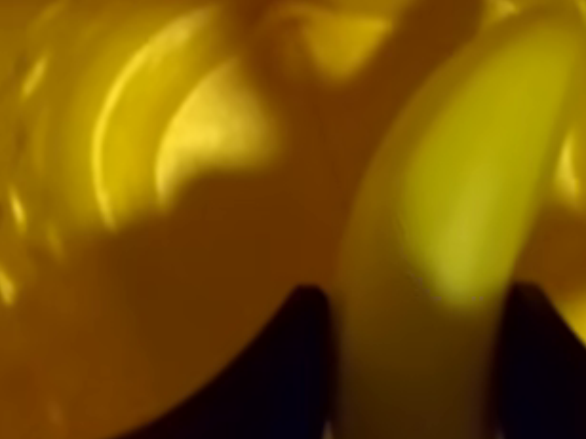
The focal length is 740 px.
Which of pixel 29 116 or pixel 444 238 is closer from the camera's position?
pixel 444 238

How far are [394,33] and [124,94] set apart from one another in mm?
67

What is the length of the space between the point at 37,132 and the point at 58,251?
0.090ft

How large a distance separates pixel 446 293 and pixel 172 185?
8.8cm

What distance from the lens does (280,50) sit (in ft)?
0.57

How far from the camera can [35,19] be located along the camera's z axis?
13.1cm

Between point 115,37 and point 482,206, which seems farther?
point 115,37

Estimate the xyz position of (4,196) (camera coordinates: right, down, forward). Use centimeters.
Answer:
(-6.1, -0.4, 14.7)

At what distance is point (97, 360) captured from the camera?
0.17 metres

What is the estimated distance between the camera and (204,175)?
181 mm

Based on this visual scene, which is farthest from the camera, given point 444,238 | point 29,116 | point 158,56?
point 158,56

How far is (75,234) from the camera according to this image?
0.564ft

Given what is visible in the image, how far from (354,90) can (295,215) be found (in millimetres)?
34

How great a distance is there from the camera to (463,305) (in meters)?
0.12

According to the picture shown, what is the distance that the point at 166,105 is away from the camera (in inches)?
6.97

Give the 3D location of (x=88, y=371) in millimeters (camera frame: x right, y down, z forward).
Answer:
(-49, 36, 168)

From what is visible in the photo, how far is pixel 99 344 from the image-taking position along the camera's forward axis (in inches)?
6.86

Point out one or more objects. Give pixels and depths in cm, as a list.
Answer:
- banana (455, 194): 11.7 cm
